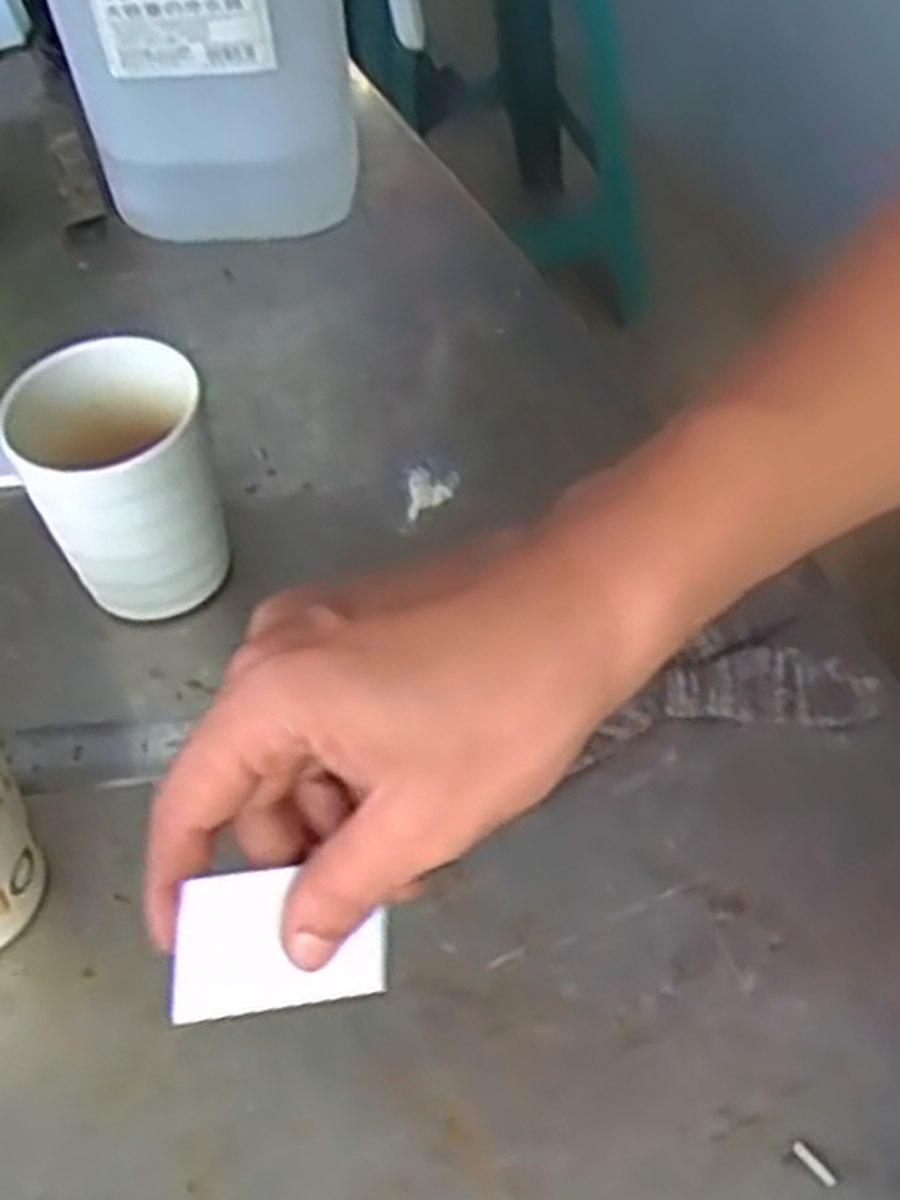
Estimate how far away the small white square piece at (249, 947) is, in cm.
36.2
